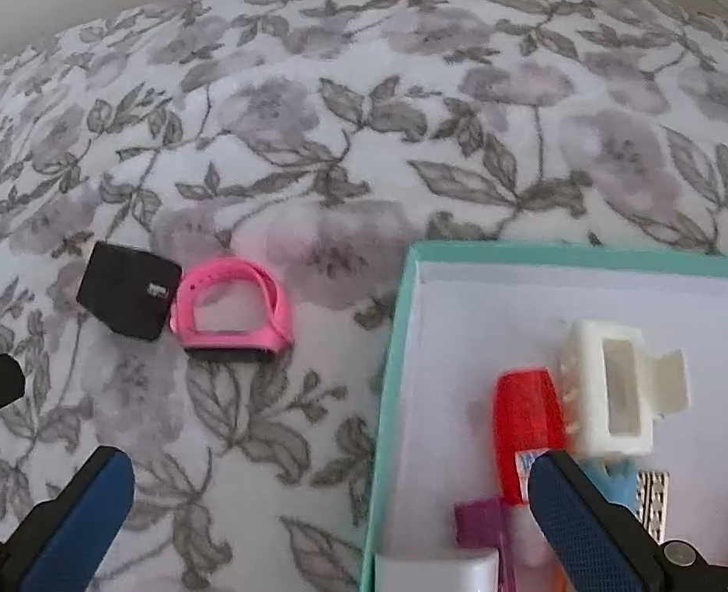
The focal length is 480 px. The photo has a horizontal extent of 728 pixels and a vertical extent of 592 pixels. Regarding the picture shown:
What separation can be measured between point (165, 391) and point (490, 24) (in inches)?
12.36

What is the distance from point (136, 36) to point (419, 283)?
37.7 centimetres

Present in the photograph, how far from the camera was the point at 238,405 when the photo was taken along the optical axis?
0.208 meters

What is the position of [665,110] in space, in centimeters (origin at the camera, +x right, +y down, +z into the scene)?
(19.0, -11.6, 24.0)

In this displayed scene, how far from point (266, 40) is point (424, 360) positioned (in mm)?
270

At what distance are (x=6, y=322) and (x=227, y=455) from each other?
0.192 meters

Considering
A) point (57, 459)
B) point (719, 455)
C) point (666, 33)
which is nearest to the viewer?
point (719, 455)

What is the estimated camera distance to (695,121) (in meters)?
0.233

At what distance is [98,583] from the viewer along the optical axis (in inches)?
7.00

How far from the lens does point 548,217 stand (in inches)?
8.69

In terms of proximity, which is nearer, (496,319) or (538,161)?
(496,319)

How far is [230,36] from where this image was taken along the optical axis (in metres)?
0.335

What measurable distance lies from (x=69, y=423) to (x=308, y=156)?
200 millimetres

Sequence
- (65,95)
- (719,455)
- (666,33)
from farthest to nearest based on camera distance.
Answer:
(65,95), (666,33), (719,455)

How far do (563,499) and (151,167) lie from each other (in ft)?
0.924

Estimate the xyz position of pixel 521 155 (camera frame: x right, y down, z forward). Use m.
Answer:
(0.085, -0.075, 0.240)

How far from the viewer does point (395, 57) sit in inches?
11.26

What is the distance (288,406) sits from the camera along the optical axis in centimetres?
20.5

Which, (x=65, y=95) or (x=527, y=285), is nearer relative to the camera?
(x=527, y=285)

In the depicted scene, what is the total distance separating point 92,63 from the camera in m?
0.370

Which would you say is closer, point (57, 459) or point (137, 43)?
point (57, 459)

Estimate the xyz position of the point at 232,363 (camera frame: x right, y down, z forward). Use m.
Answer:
(-0.062, 0.032, 0.217)

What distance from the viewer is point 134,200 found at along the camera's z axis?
27.0cm
